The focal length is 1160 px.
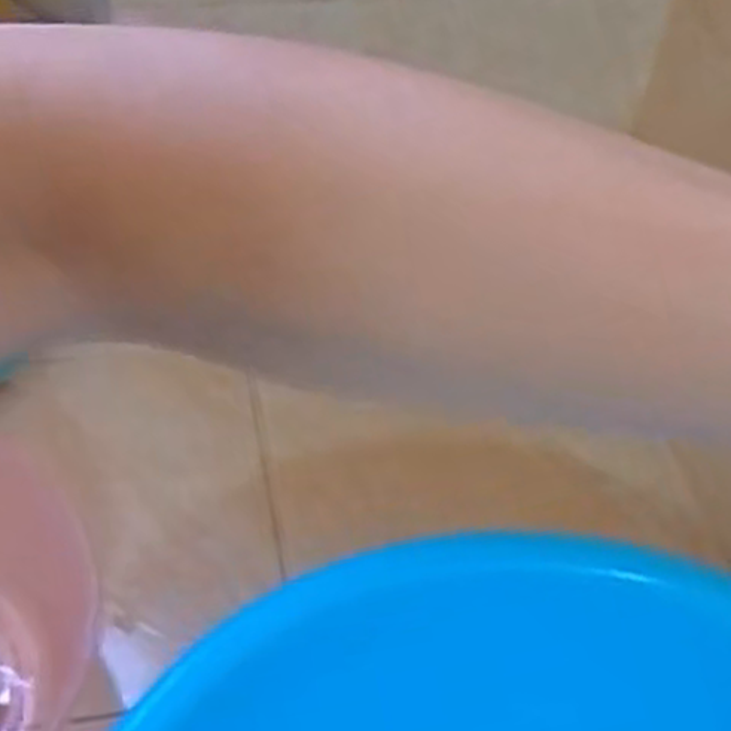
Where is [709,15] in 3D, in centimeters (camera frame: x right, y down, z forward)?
(23.8, -24.2, 79.3)

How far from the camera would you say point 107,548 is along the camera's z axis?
0.796 metres

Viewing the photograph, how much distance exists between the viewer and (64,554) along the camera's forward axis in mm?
783

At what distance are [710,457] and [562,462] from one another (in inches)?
4.25

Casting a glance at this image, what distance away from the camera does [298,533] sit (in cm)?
84.2

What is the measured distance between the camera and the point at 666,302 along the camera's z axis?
0.703 ft

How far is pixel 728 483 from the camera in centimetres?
82.1

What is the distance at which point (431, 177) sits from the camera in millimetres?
214

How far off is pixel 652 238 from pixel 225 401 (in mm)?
693

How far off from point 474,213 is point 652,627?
495 mm

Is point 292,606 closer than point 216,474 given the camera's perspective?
Yes

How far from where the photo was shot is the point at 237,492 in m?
0.845

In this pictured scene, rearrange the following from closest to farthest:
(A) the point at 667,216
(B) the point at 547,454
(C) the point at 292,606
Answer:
(A) the point at 667,216 < (C) the point at 292,606 < (B) the point at 547,454

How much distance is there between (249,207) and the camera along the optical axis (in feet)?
0.711

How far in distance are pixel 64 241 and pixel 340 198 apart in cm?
5.3

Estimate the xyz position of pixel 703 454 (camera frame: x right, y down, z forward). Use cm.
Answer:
(24.1, 6.3, 83.4)

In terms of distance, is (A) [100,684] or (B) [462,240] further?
(A) [100,684]

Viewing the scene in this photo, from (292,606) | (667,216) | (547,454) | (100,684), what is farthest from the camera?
(547,454)

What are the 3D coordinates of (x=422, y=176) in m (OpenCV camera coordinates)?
(0.010, -0.035, 0.213)

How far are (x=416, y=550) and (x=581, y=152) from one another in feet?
1.437

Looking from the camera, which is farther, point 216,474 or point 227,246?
point 216,474

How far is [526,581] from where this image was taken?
2.092ft

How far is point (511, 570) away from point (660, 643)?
10.0 centimetres
